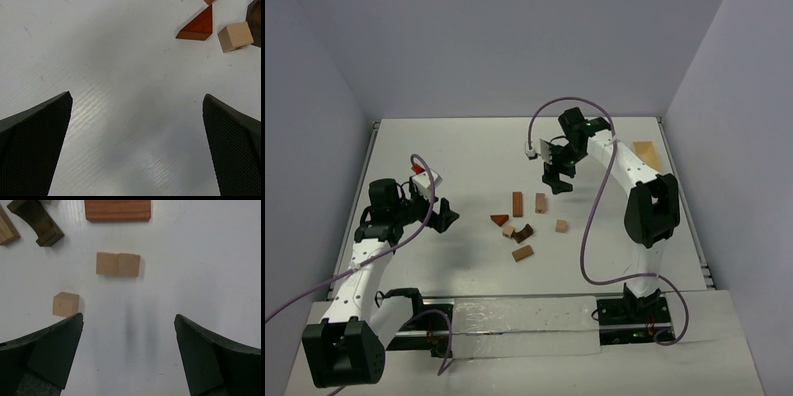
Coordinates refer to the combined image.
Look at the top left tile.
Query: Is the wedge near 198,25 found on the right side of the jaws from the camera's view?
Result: Yes.
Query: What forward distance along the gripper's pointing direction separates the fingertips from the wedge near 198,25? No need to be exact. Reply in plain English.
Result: The gripper's remaining advance to be level with the wedge near 198,25 is 14 cm.
